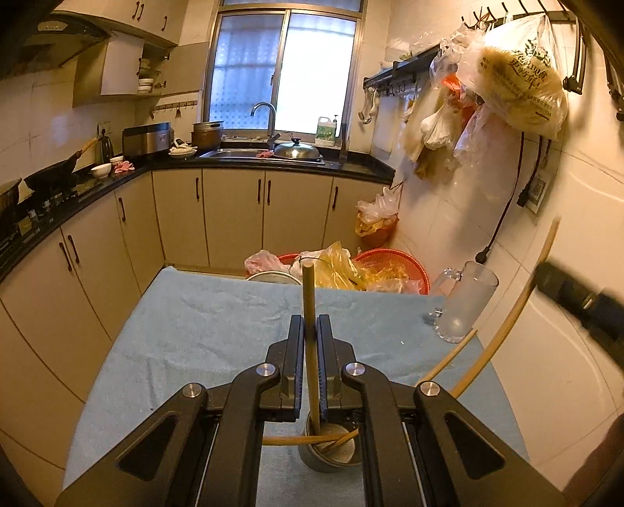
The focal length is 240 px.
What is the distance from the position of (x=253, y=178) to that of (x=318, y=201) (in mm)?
384

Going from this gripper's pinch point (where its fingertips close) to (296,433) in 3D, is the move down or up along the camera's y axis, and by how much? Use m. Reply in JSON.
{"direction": "down", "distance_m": 0.186}

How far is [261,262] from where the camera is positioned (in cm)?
82.8

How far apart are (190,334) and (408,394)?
0.372m

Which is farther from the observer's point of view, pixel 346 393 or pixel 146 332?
pixel 146 332

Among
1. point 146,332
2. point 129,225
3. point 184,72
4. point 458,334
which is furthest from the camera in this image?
point 184,72

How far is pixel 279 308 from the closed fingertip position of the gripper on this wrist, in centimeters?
31.6

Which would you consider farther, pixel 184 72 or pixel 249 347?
pixel 184 72

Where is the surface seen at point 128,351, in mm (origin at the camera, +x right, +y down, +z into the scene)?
(-295, 149, 285)

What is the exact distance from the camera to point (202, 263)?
60.63 inches

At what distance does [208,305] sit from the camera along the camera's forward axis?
413 mm

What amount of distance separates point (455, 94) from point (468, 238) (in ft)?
1.488

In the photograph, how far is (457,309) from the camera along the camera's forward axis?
0.380 m

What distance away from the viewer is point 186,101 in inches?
53.68

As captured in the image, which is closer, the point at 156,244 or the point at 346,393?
the point at 346,393

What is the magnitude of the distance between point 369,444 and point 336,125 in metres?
1.875

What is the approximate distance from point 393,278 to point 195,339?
0.709 meters

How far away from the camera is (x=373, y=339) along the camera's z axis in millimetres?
401

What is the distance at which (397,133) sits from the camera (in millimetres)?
1144

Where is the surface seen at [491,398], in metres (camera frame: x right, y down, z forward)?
(0.331, 0.252, 0.286)

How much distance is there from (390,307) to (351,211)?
966 millimetres

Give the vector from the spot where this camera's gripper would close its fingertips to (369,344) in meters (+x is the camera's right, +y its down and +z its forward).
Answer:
(0.102, 0.112, 0.259)

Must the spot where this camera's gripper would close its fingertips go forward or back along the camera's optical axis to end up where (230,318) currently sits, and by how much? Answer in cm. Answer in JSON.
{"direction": "forward", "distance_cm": 26.5}

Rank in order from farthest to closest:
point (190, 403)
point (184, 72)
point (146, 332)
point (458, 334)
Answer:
1. point (184, 72)
2. point (458, 334)
3. point (146, 332)
4. point (190, 403)

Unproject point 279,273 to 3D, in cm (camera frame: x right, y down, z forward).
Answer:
(-10.3, 4.6, 80.1)

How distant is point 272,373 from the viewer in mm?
77

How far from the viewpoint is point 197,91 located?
1.337 metres
